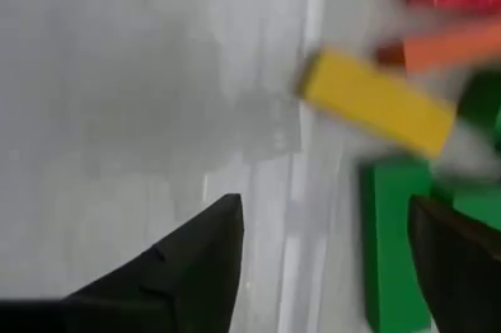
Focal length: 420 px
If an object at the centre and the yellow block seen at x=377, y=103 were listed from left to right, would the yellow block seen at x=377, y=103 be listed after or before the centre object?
after
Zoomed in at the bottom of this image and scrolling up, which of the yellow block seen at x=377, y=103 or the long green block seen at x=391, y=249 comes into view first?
the long green block
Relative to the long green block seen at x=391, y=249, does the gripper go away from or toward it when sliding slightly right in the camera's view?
toward
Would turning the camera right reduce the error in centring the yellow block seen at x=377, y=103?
yes
